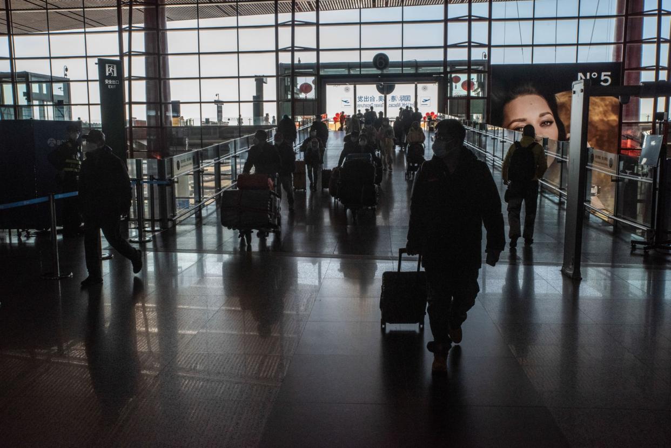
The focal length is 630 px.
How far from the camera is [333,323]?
17.3ft

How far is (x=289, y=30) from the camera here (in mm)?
26344

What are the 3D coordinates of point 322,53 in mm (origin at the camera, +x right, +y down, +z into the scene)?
(-534, -7161, 26391)

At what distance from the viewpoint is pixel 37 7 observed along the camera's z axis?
27.8 meters

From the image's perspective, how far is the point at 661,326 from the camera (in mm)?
5297

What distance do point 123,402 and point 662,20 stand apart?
2533cm

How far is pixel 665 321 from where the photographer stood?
5438 mm

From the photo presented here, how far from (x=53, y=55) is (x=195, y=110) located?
692 cm

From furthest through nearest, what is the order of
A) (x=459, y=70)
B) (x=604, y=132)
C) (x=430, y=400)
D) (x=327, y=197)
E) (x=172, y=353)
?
(x=459, y=70), (x=604, y=132), (x=327, y=197), (x=172, y=353), (x=430, y=400)

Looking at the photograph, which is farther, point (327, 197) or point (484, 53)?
point (484, 53)

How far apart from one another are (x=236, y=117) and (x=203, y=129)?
1.62 meters

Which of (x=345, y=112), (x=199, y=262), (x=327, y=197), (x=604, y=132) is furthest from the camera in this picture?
(x=345, y=112)

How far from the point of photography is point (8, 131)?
393 inches

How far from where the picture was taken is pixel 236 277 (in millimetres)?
7031

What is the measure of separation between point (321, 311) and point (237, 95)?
22679mm

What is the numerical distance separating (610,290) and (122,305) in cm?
490

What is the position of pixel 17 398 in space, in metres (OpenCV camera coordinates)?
(-1.93, 1.05, 3.80)

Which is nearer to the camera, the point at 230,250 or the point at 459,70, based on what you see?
the point at 230,250

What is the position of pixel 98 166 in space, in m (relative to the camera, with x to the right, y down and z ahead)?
(-2.50, -0.60, 6.62)

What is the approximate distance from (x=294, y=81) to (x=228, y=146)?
42.2 feet

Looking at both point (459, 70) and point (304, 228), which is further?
point (459, 70)

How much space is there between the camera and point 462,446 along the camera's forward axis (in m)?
3.21

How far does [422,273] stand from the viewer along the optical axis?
16.3 ft
